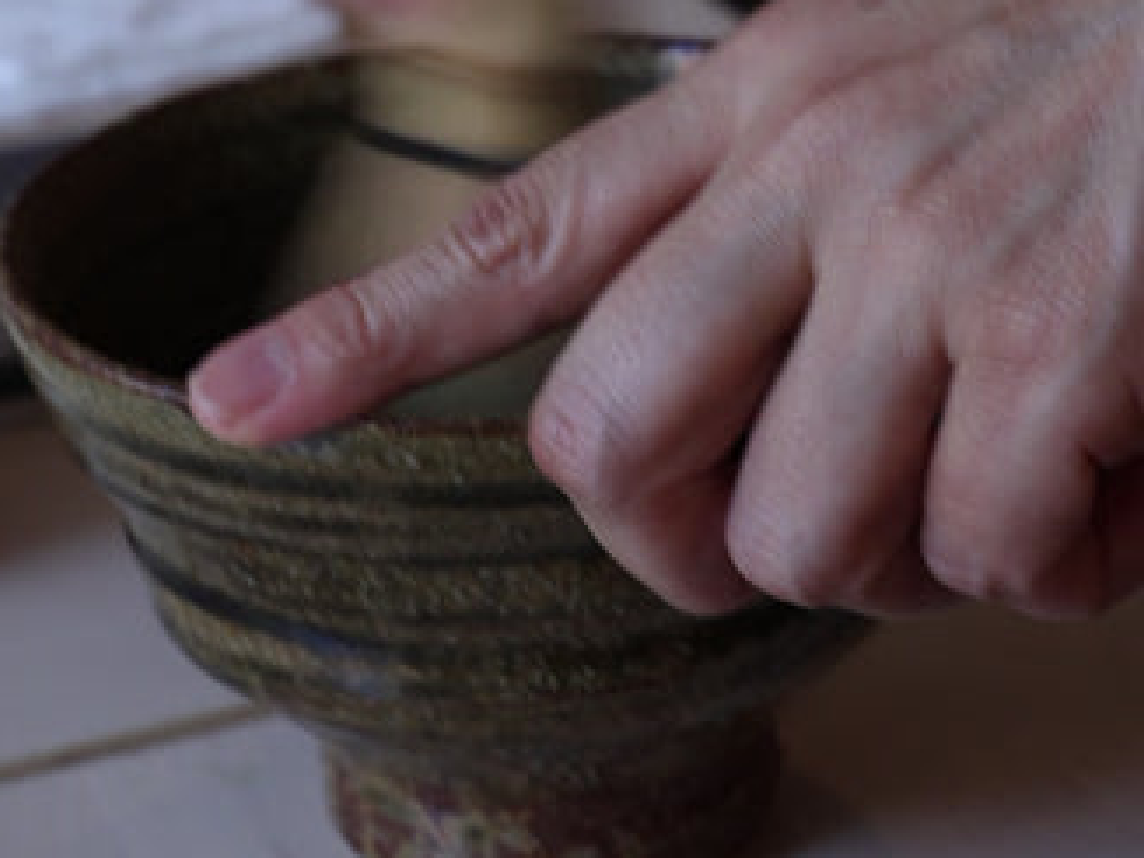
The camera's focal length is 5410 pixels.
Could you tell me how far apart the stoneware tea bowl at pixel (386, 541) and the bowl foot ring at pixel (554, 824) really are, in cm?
5.3 centimeters

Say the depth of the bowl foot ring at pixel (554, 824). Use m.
0.691 meters

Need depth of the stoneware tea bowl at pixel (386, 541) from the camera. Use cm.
66.4 centimeters

